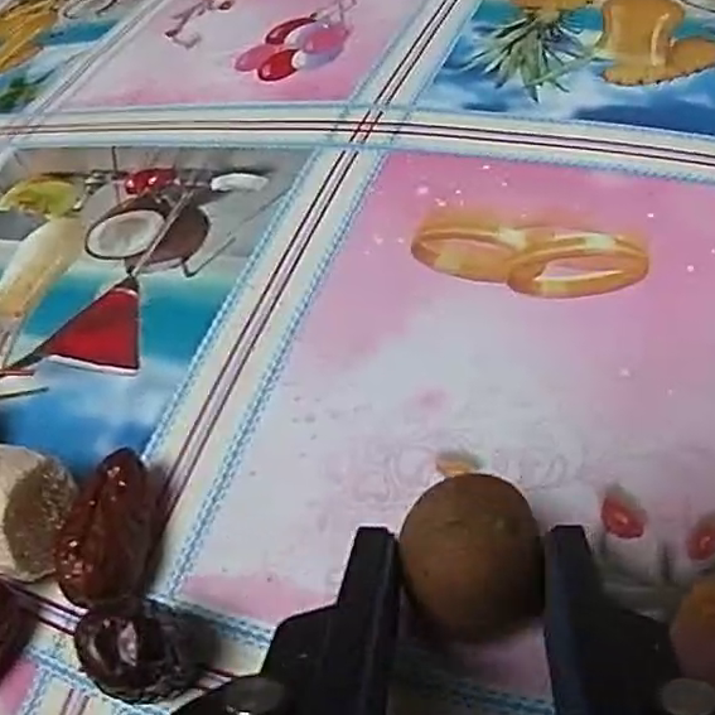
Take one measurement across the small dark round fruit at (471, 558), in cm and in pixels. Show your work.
True size ≈ 2.6 cm
Endpoints: (453, 477), (491, 641)
Apparent size = √((491 − 453)² + (641 − 477)²) = 168 px
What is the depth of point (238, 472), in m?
0.146
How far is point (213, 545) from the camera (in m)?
0.136
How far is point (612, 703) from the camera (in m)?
0.076
